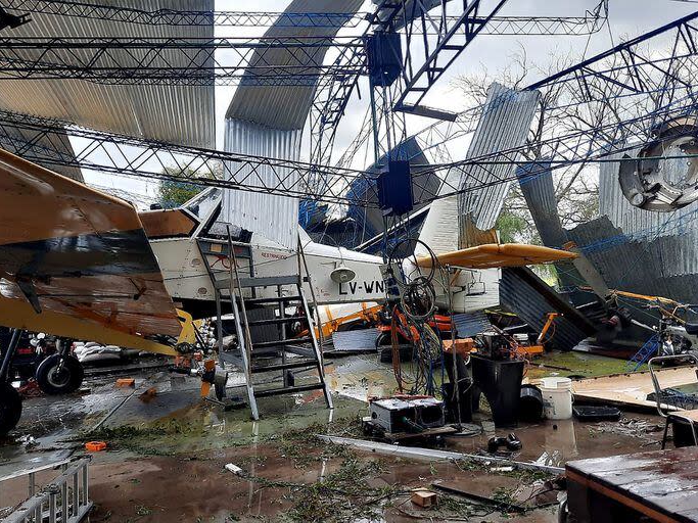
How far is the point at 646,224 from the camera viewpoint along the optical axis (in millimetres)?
14559

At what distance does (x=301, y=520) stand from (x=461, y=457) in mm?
1811

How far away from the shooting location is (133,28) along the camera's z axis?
15.1 m

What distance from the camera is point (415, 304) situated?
6569mm

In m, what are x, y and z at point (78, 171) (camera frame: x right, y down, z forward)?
(-12.63, -4.21, 21.97)

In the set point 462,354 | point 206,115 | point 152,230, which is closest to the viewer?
point 462,354

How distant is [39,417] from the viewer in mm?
6897

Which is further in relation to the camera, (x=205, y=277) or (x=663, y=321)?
(x=663, y=321)

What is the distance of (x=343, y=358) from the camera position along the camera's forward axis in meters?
13.3

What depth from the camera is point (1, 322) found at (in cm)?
602

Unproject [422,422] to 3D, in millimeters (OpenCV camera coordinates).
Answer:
(794, 1740, 5160)

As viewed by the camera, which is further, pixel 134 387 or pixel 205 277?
pixel 134 387

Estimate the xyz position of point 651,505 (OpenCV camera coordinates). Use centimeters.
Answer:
(101, 81, 161)

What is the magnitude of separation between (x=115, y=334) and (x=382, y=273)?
15.3 ft

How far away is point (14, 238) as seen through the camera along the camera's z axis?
3.44 meters

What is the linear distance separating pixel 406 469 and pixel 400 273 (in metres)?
3.14

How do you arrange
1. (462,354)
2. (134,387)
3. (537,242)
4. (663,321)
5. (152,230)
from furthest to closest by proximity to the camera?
(537,242) > (663,321) > (134,387) > (152,230) > (462,354)

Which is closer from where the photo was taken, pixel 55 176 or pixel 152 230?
pixel 55 176

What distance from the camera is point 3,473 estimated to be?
4.56 metres

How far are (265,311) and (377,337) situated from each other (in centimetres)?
367

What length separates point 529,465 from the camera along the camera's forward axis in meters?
4.10

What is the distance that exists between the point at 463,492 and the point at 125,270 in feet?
10.8

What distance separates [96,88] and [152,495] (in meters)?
18.1
